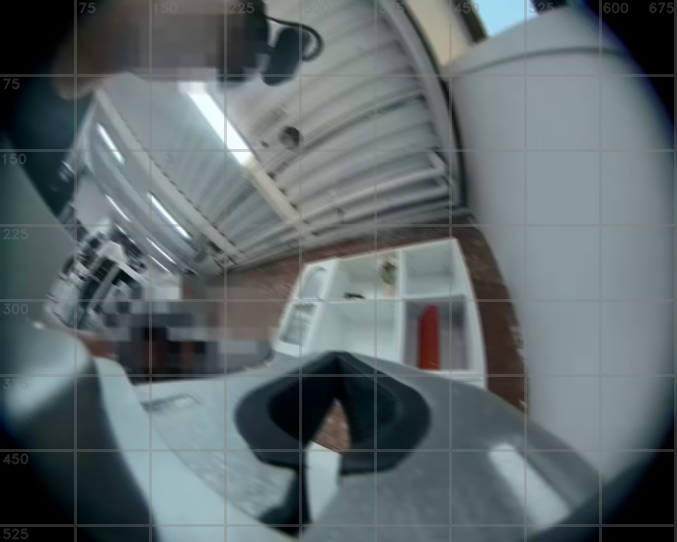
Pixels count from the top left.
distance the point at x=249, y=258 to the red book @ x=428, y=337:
286.2 centimetres.
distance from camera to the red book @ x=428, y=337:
54.9 centimetres.
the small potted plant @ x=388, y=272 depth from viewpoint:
87.5 centimetres.
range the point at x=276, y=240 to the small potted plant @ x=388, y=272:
176.4 centimetres.
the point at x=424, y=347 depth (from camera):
55.7 centimetres.
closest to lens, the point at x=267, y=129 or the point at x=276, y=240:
The point at x=267, y=129.
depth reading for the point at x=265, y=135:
139.5 centimetres.
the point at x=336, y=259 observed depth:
109.5 centimetres.
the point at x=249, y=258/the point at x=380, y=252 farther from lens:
The point at x=249, y=258.
